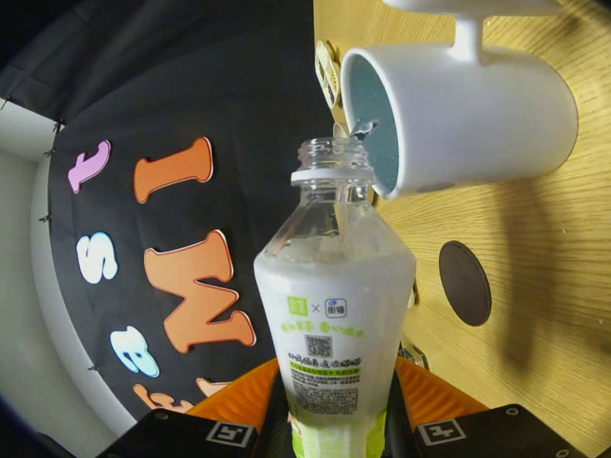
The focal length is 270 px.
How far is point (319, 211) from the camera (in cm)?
9.4
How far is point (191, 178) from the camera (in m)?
0.677
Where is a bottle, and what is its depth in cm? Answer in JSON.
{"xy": [335, 262], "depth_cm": 8.1}
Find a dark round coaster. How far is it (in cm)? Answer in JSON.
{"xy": [465, 283], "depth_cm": 26.5}
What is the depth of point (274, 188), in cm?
68.0
